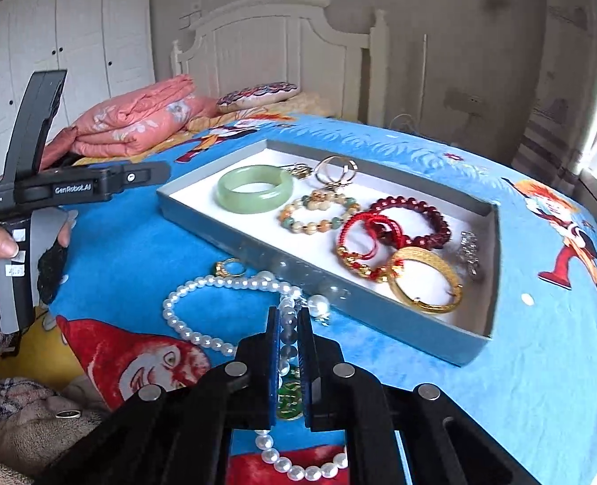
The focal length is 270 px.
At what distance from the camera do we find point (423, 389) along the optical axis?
65 mm

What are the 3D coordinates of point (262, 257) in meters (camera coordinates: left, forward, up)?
(0.024, 0.181, -0.010)

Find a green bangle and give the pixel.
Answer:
[255, 188]

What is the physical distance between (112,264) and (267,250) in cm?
14.8

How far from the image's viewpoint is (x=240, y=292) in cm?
18.1

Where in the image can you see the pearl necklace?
[212, 287]

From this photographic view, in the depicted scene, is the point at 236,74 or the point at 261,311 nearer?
the point at 261,311

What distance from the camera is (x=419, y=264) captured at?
7.75 inches

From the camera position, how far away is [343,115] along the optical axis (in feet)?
3.96

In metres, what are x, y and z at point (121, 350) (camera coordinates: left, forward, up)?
(0.113, 0.138, -0.069)

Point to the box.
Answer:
[372, 306]

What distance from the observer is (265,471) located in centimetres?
9.2

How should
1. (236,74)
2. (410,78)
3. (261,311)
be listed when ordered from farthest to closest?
(236,74) → (410,78) → (261,311)

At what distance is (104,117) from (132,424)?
1.32 meters

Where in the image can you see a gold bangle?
(426, 280)

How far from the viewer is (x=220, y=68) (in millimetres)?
1415

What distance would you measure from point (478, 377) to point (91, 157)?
1516mm

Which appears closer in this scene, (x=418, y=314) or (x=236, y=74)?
(x=418, y=314)

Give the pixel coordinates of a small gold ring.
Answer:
(229, 268)

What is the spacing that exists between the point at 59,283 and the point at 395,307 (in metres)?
0.28

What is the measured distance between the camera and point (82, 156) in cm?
102.6

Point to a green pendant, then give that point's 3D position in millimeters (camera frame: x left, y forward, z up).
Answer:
[289,393], at (3, 117, -72)

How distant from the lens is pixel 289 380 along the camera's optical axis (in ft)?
0.40
